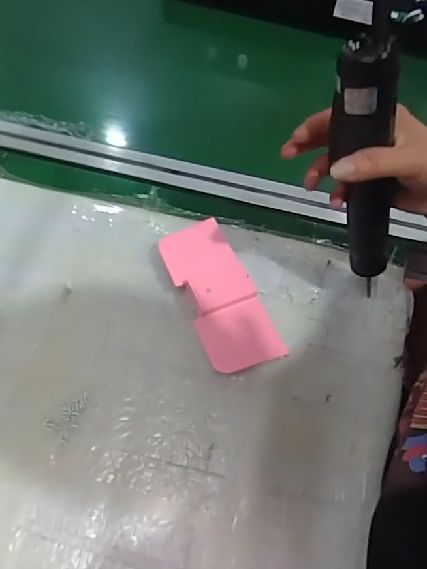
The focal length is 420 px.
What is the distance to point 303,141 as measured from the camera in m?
0.332

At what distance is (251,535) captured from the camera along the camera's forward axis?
33.7 centimetres

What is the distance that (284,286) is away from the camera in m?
0.453

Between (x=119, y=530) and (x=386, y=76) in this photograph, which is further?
(x=119, y=530)

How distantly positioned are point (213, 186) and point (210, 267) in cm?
14.2

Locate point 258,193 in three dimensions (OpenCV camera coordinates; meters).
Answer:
(0.056, -0.113, 0.520)

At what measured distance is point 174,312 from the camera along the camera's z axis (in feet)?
1.410

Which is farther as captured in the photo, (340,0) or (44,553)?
(340,0)

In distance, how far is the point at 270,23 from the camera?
694 millimetres

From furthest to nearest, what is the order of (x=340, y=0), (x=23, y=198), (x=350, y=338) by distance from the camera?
(x=340, y=0), (x=23, y=198), (x=350, y=338)

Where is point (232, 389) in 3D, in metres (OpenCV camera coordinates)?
(0.018, 0.100, 0.396)

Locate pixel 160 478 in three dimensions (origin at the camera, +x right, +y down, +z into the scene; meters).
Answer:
(-0.045, 0.165, 0.355)

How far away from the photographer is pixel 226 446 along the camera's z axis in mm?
372

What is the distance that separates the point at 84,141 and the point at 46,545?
45.2 cm

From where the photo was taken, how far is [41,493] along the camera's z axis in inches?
13.75

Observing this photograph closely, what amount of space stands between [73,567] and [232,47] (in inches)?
27.68

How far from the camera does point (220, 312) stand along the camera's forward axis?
0.403m

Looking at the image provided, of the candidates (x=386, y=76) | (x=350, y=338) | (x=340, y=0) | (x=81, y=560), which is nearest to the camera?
(x=386, y=76)

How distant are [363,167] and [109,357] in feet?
0.917

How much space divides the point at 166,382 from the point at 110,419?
0.059 metres

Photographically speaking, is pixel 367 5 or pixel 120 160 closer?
pixel 120 160

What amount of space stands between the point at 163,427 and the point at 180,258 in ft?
0.538

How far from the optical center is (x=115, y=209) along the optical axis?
1.625 ft
